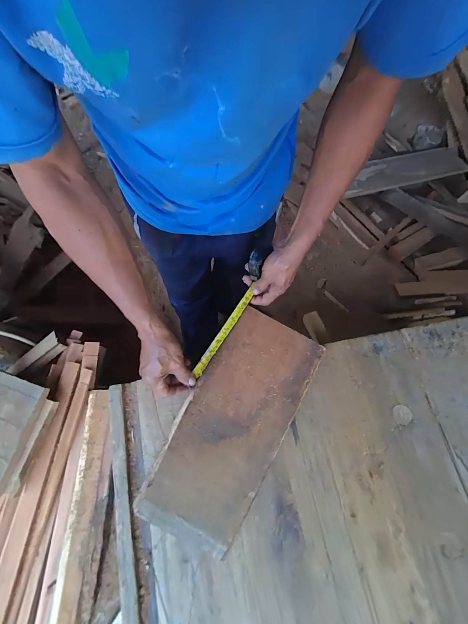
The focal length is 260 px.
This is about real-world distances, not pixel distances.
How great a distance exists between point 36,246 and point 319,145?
1.06 meters

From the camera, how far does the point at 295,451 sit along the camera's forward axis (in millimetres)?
451

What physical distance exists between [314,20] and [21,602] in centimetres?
105.9

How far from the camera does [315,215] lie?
408 millimetres

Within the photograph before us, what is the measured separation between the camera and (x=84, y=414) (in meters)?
0.64

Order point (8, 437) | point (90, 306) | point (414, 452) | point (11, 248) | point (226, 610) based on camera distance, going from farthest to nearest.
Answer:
point (90, 306) > point (11, 248) > point (8, 437) > point (414, 452) > point (226, 610)

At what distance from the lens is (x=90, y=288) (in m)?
1.31

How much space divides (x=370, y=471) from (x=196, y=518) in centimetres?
29.9

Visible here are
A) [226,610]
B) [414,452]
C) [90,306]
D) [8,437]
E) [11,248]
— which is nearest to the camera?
[226,610]

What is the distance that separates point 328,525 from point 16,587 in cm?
69.3

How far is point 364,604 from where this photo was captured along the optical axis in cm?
38.7

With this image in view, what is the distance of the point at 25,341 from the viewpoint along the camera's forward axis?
2.315 feet

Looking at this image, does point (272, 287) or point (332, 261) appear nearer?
point (272, 287)

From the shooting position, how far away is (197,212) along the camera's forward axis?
19.51 inches

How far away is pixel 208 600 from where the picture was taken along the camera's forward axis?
1.286 feet

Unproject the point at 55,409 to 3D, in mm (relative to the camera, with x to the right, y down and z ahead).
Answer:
(-423, 232, 607)

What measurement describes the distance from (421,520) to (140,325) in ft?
1.79

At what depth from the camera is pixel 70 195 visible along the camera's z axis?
0.31m

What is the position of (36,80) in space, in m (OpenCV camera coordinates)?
(-0.166, -0.194, 0.220)

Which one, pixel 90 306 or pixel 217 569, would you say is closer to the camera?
pixel 217 569

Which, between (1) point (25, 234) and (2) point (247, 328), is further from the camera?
(1) point (25, 234)

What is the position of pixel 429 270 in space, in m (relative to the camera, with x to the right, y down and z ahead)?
(0.895, -0.191, 1.199)

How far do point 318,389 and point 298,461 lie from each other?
13.1 centimetres
